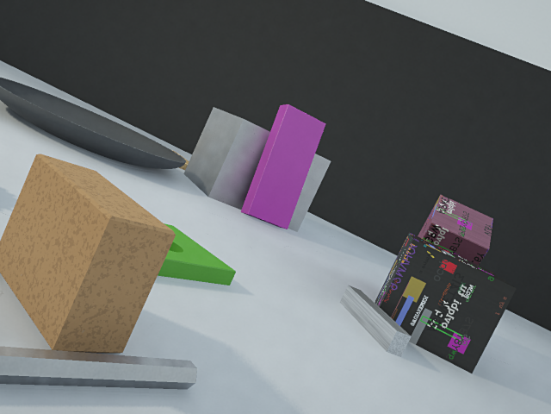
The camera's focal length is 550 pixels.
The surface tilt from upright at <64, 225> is 0°.
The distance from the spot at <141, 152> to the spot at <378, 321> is 261 mm.
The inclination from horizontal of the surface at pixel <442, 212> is 29°.
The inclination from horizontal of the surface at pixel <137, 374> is 60°.
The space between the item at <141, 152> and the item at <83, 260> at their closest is 273 mm.
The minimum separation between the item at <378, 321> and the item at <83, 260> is 171 mm.
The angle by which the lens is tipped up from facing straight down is 85°.
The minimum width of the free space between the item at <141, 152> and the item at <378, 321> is 220 mm.
